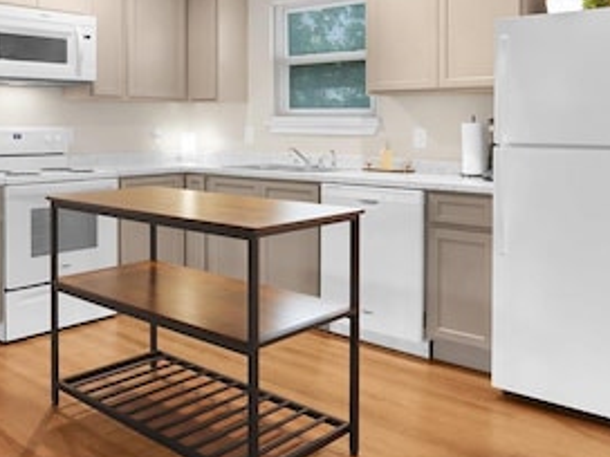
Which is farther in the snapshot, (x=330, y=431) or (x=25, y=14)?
(x=25, y=14)

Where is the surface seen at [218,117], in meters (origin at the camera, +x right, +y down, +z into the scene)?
(-0.66, -0.84, 5.26)

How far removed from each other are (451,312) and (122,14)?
8.96ft

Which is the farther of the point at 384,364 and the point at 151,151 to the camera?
the point at 151,151

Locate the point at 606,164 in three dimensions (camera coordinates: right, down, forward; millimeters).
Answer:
(1133, -264, 2917)

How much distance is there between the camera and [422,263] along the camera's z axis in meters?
3.69

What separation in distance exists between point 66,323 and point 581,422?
2611mm

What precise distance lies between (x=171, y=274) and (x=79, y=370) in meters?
0.74

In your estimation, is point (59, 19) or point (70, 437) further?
point (59, 19)

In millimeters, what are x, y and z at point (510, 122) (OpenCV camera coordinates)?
(846, -464, 3127)

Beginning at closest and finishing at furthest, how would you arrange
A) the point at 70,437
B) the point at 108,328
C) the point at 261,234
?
the point at 261,234, the point at 70,437, the point at 108,328

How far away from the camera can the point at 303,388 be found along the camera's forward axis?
3318 millimetres

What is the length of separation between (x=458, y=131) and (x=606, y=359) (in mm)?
1567

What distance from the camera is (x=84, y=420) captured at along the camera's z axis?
291 centimetres

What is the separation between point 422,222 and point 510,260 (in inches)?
22.4

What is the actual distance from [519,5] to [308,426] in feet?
7.31

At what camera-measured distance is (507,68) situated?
3113 mm

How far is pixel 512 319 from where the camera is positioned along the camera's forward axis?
127 inches

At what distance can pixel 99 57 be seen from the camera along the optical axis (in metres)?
4.39

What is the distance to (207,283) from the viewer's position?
119 inches

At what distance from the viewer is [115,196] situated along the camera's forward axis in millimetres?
2989

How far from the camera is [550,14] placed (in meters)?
3.02

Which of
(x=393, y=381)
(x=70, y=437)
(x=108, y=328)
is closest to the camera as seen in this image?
(x=70, y=437)
